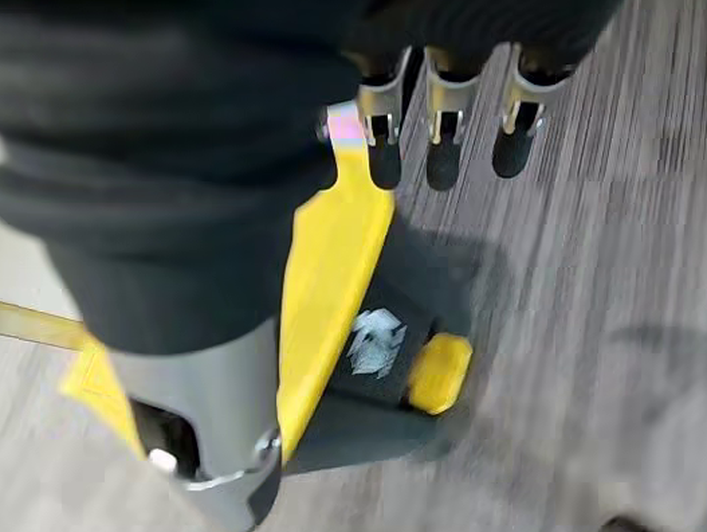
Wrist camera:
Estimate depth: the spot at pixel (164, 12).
around 0.038 meters
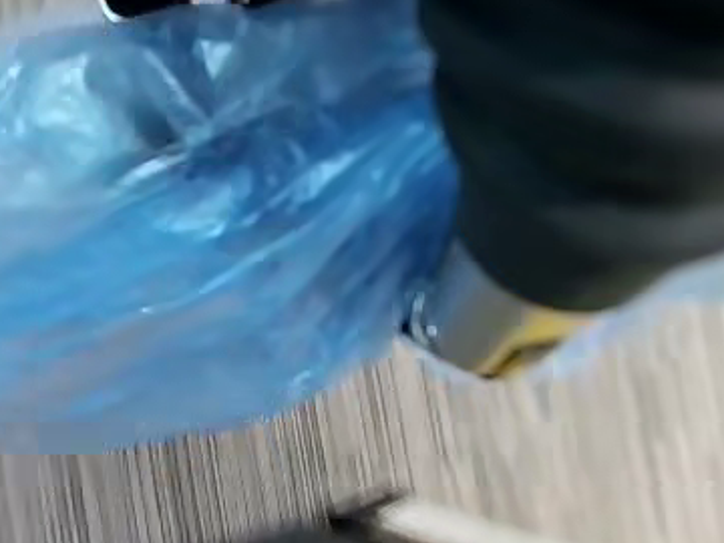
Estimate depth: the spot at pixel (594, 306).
around 0.084 meters
